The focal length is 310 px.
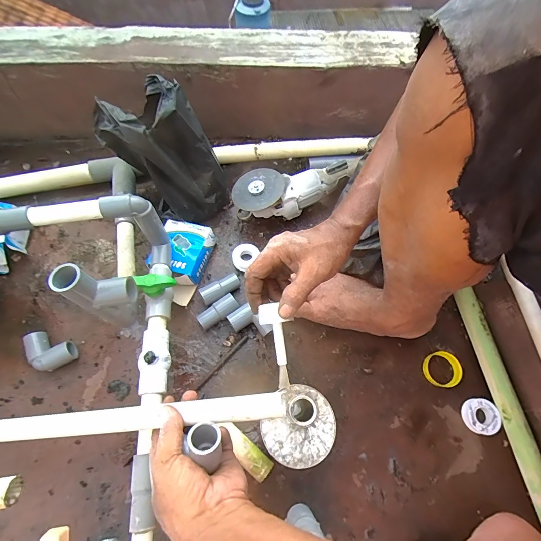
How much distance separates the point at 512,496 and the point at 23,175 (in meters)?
0.944

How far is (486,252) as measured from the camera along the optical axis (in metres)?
0.243

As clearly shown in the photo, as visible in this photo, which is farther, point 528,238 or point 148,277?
point 148,277

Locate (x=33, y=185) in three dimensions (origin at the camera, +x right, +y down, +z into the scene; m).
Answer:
(-0.438, -0.157, 0.574)

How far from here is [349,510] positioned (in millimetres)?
452

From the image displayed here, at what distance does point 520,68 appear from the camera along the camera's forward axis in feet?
0.476

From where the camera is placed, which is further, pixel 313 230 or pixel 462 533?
pixel 462 533

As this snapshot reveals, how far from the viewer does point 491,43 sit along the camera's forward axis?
149 millimetres

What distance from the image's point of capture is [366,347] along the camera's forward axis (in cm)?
54.0

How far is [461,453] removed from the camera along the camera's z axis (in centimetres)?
48.3

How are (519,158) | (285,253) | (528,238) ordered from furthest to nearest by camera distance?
(285,253) > (528,238) > (519,158)

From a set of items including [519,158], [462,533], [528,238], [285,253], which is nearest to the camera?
[519,158]

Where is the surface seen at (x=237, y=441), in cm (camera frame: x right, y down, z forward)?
(-4.8, 25.0, 45.3)

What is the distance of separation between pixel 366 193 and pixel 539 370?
398 millimetres

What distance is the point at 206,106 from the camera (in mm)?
609

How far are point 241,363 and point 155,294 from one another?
18.4 cm

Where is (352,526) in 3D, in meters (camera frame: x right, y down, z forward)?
(0.117, 0.367, 0.445)

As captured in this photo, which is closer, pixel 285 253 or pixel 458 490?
pixel 285 253

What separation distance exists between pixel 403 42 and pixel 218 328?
0.652m

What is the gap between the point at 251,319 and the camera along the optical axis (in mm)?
534

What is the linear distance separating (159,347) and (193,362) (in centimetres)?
10.2

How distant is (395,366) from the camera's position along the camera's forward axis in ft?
1.744

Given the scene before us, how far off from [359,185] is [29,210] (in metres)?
0.441
